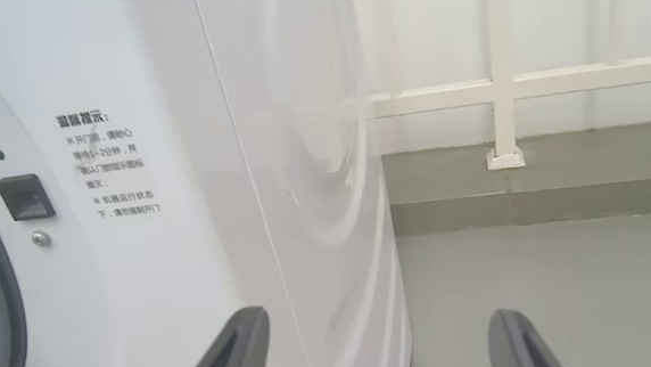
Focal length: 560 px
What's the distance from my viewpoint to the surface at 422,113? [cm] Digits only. 106.6
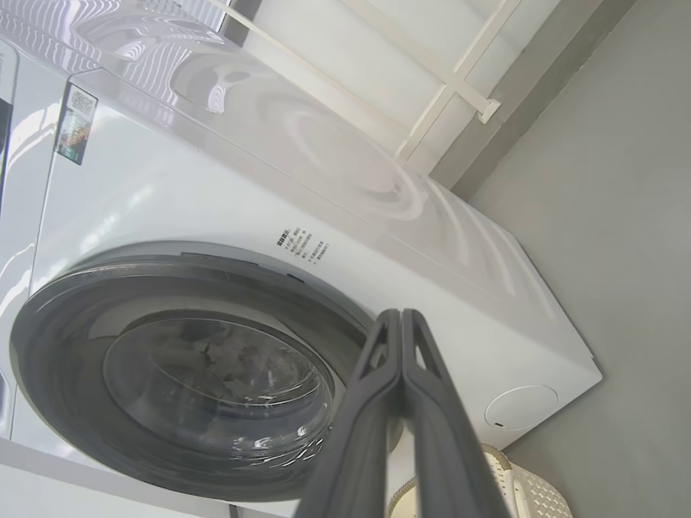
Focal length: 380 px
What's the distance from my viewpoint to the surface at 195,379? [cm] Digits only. 57.9
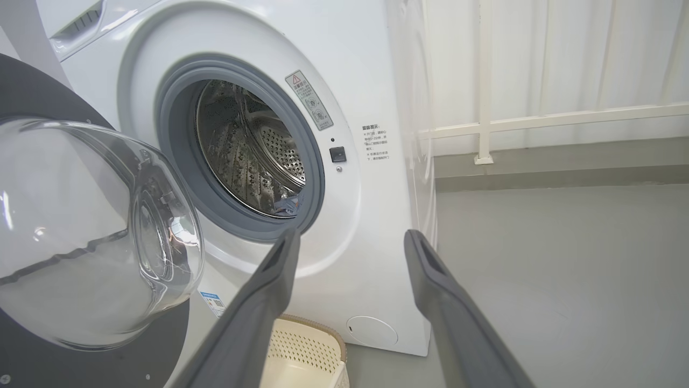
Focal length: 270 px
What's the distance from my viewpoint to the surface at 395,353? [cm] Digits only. 54.6
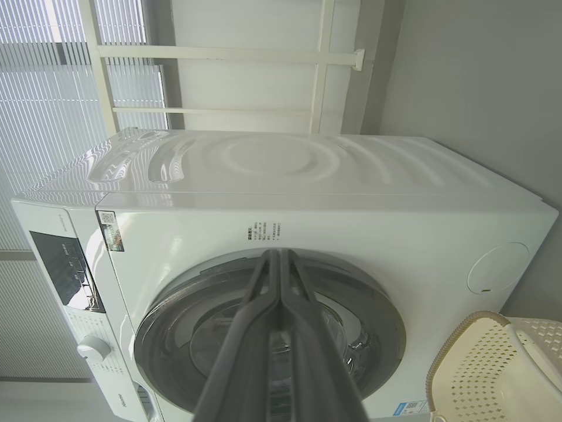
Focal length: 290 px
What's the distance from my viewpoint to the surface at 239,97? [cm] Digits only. 109.5
